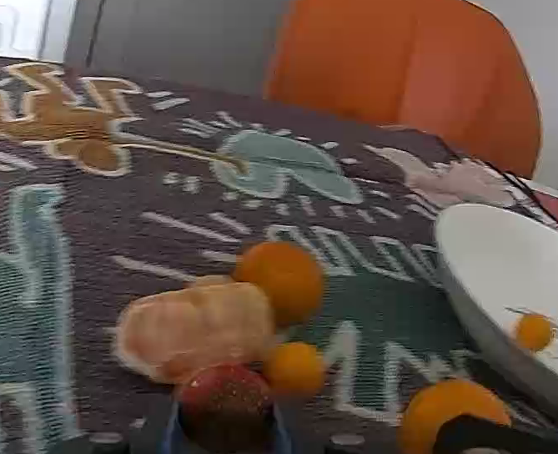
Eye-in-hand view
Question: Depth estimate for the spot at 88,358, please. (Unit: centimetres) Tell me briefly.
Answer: The camera is 23.4 centimetres from the spot at 88,358.

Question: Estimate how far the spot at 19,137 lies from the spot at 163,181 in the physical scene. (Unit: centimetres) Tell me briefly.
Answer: 9.7 centimetres

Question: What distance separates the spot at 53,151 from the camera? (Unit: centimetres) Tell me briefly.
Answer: Roughly 36.1 centimetres from the viewpoint.

